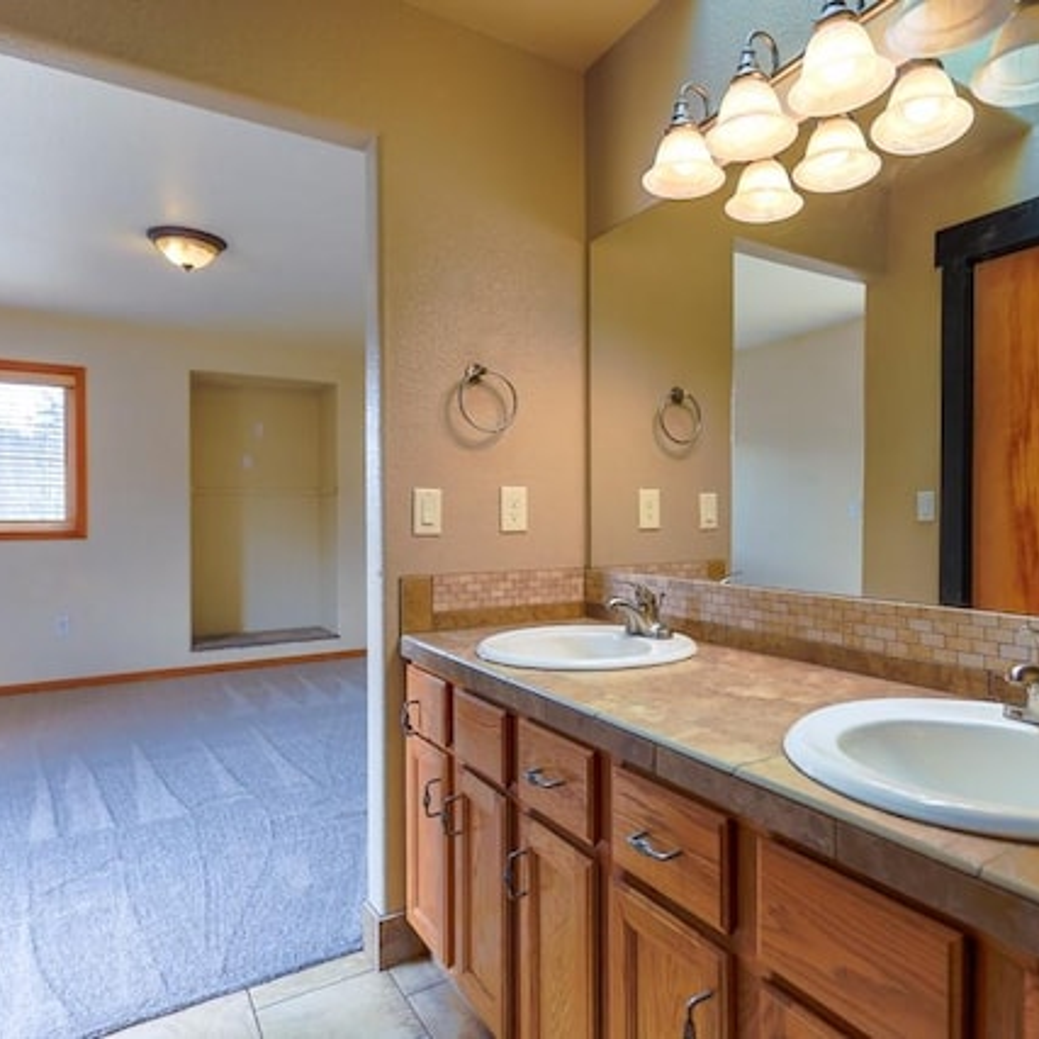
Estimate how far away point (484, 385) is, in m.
1.892
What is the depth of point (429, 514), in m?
1.803
